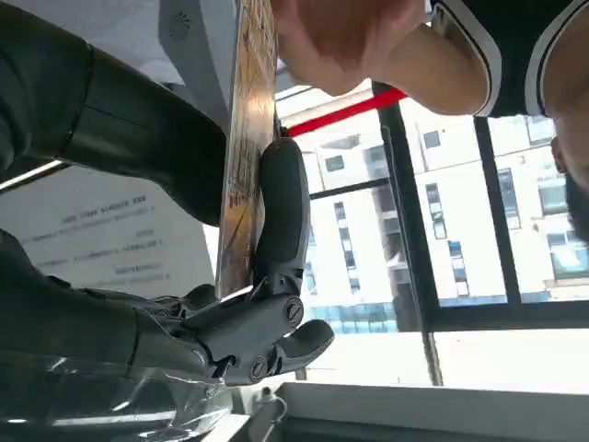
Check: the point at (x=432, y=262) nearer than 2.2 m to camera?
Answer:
no
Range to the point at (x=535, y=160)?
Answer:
The depth is 2.83 m.
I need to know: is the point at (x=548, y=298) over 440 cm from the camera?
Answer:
no
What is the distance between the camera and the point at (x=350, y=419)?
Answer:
3.06 m from the camera.
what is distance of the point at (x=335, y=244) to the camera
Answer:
About 3.46 m.
